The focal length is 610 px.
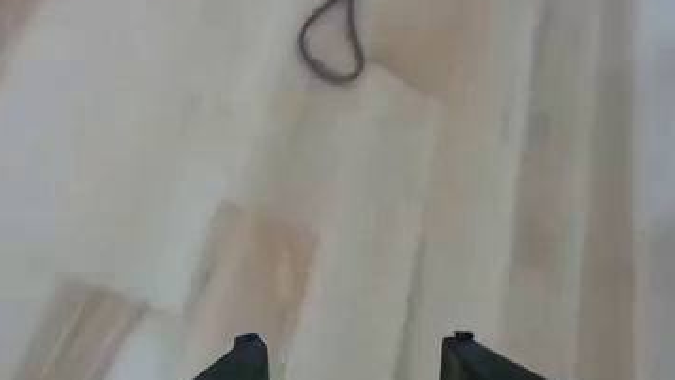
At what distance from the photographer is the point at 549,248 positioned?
0.981ft

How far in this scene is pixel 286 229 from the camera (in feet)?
0.799

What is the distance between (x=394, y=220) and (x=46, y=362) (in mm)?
148

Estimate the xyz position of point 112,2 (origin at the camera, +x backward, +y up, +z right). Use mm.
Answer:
(-248, 74, -90)

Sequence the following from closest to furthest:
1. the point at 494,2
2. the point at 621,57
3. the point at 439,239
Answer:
1. the point at 439,239
2. the point at 494,2
3. the point at 621,57

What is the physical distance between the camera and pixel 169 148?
0.235 m

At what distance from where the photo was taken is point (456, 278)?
0.269m

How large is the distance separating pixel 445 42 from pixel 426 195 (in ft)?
0.288

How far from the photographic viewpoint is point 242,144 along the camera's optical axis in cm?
24.9

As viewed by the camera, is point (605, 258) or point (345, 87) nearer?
point (345, 87)

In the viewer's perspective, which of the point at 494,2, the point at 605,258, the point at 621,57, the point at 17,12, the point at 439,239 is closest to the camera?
the point at 17,12

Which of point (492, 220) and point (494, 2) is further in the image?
point (494, 2)

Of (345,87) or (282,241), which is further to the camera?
(345,87)

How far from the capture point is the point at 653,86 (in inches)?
15.04

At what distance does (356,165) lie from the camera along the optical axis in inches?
10.60

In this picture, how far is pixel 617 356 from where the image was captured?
0.960 ft

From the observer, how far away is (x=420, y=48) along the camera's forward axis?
0.312 m

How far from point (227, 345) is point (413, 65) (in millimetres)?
164

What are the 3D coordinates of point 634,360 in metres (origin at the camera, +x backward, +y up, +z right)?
(-0.297, -0.083, 0.144)

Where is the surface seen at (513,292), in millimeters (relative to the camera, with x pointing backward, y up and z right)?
(-280, -47, 80)

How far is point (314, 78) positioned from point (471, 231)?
0.099m
